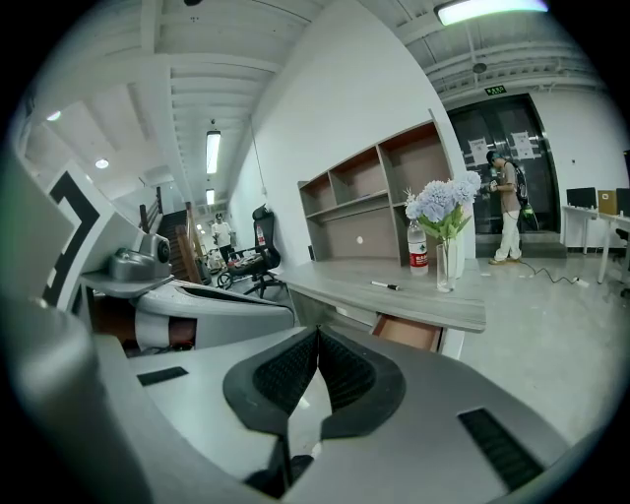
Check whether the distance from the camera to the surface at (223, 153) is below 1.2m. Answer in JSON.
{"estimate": false}
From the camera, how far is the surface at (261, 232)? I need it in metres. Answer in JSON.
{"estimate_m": 1.566}
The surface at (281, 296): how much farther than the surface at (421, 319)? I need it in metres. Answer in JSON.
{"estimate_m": 1.445}
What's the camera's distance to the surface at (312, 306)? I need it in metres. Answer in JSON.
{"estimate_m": 1.041}
